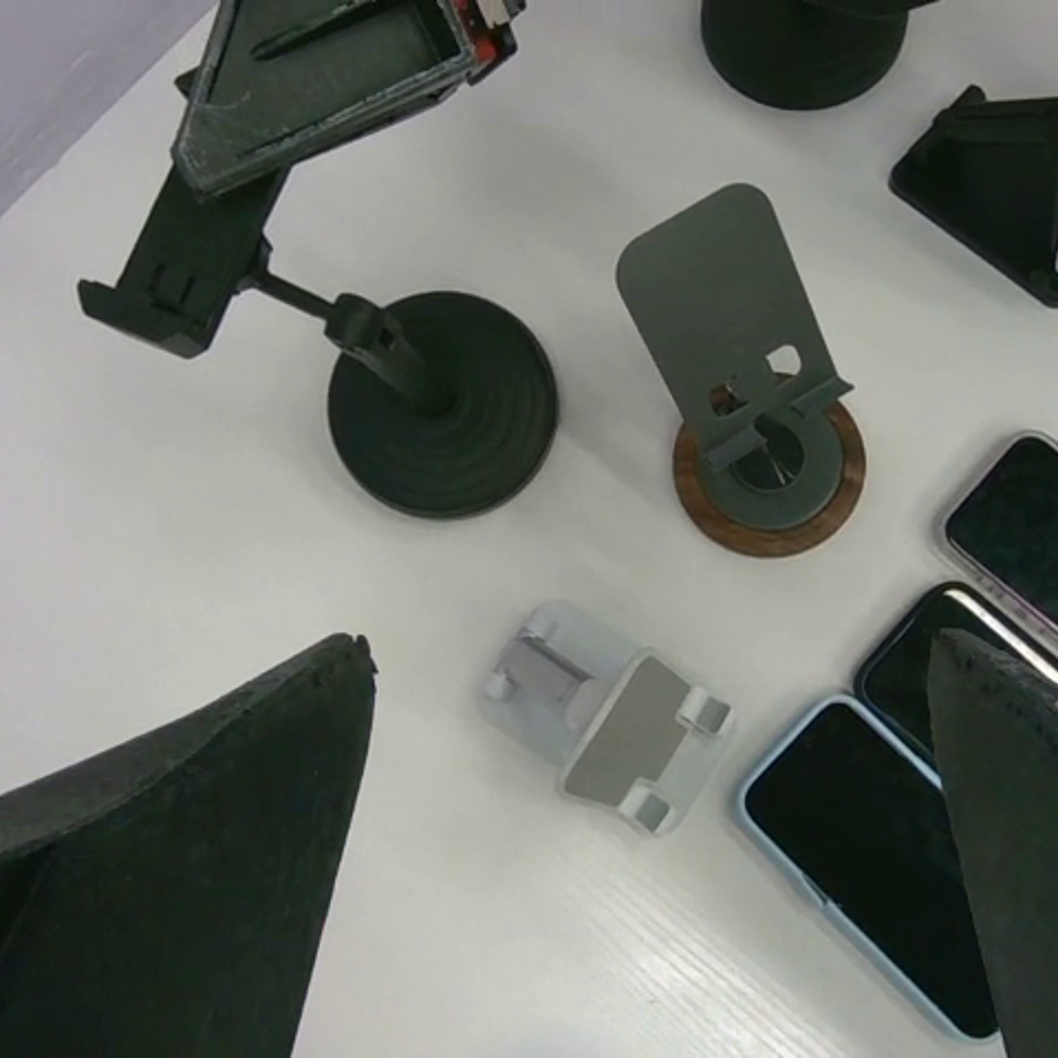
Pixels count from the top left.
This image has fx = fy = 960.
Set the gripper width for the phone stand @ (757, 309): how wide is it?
0.069 m
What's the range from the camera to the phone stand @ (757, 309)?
0.379 m
